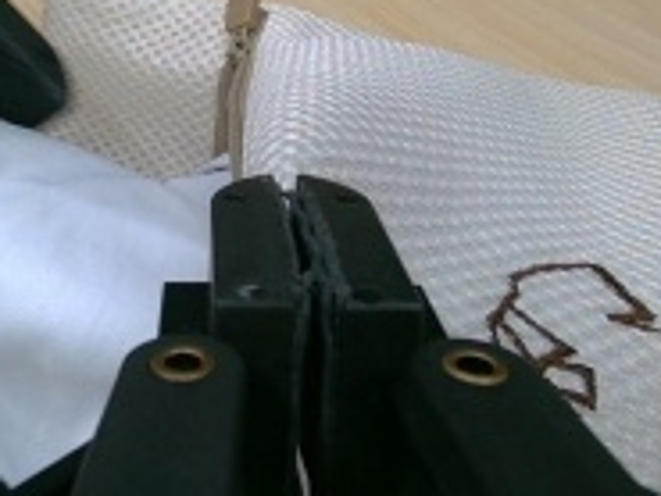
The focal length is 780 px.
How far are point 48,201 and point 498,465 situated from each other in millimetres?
95

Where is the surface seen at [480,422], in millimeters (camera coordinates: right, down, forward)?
(11, 14, 65)

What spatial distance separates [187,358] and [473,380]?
1.00 inches

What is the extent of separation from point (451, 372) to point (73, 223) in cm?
7.9

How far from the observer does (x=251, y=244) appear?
8.8 centimetres

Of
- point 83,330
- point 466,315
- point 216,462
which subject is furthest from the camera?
point 466,315

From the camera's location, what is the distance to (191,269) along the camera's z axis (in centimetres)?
13.2

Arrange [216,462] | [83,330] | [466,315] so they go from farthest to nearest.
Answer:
[466,315] → [83,330] → [216,462]

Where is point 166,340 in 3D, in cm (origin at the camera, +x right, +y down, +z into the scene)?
(-1.6, 0.9, 7.3)

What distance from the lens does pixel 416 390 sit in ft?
0.232

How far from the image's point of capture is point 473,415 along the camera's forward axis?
6.6 centimetres

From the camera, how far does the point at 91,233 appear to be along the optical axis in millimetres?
128

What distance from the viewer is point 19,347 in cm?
11.2

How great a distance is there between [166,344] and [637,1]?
1.081ft

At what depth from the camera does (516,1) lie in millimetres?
339

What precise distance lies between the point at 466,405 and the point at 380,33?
10.55 inches

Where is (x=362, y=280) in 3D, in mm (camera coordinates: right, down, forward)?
(3, 3, 80)

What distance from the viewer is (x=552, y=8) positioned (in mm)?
337

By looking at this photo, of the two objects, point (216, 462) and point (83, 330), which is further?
point (83, 330)

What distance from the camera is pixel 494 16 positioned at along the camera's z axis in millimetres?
332

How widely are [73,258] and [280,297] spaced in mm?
57

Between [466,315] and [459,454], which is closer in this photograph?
[459,454]
